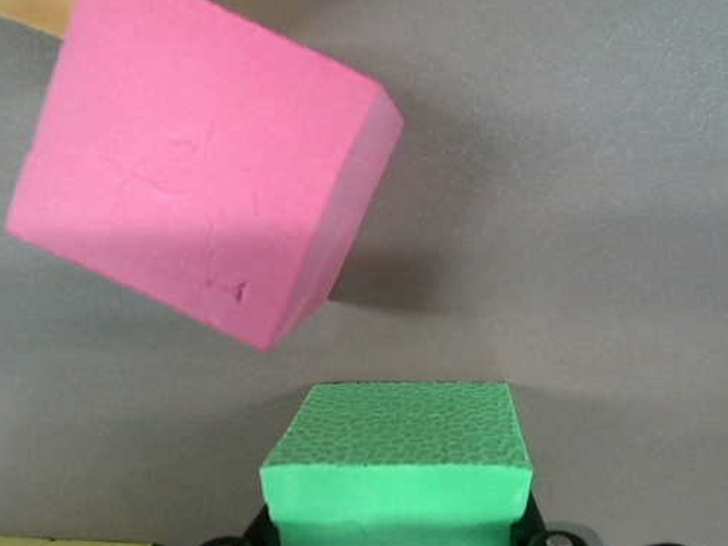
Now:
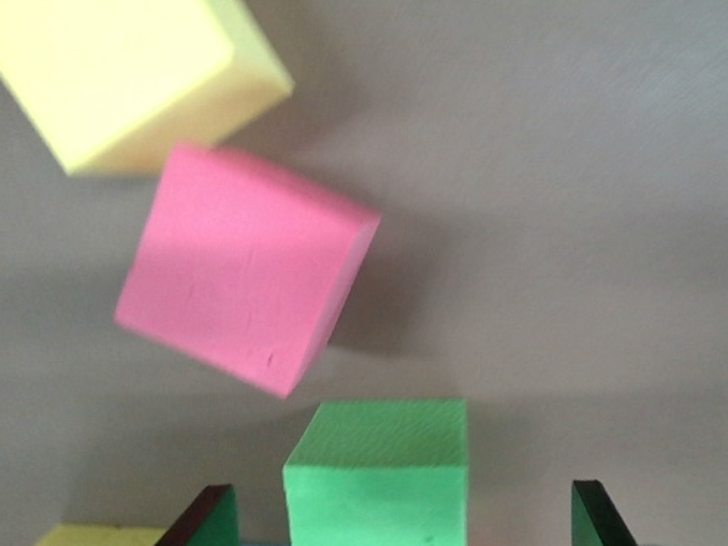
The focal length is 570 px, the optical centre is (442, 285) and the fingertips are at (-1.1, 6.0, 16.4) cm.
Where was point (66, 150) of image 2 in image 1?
out of view
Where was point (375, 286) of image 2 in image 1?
[395, 219]
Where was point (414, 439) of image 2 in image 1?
[447, 428]
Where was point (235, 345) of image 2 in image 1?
[188, 269]
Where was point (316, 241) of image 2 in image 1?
[309, 114]
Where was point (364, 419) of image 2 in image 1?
[375, 403]
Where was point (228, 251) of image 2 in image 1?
[176, 123]
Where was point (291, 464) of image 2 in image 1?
[273, 461]
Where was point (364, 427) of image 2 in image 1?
[376, 413]
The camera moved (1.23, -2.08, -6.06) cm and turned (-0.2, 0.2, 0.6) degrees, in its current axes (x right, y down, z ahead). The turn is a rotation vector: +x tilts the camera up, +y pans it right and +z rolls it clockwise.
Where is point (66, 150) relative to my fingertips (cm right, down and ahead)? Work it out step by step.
In image 1: out of view, so can't triangulate
Depth by eye ≈ 16.0 cm
Right of the camera = (x - centre x) · depth / focal length = (66 - 442) · 16.0 / 570 = -10.6 cm
Down from the camera = (y - centre y) · depth / focal length = (150 - 285) · 16.0 / 570 = -3.8 cm
From the fingertips = (right, down, depth) - fingertips = (-10.6, -3.8, 16.0) - (-1.1, 6.0, 16.4) = (-9.5, -9.8, -0.4) cm
Between the fingers? no
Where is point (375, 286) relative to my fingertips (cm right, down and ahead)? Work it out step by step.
In image 1: (395, 219)
Lens distortion: small
Corrected for the turn = (395, 219) rotated by (0.2, -0.2, -0.6) degrees = (392, 217)
Disparity in y = 217 - 286 = -69 px
Pixels from centre = 217 - 285 = -68 px
Depth = (focal length · move down - pixels from centre · move ahead) / disparity = (570 · (-2.08) - (-68) · (-6.06)) / (-69) = (-1185.6 - 412.08) / (-69) = -1597.68 / (-69) = 23.2 cm
Right of the camera = (x - centre x) · depth / focal length = (375 - 442) · 23.2 / 570 = -2.7 cm
Down from the camera = (y - centre y) · depth / focal length = (286 - 285) · 23.2 / 570 = 0.0 cm
From the fingertips = (right, down, depth) - fingertips = (-2.7, 0.0, 23.2) - (-1.1, 6.0, 16.4) = (-1.6, -6.0, 6.8) cm
Between the fingers? no
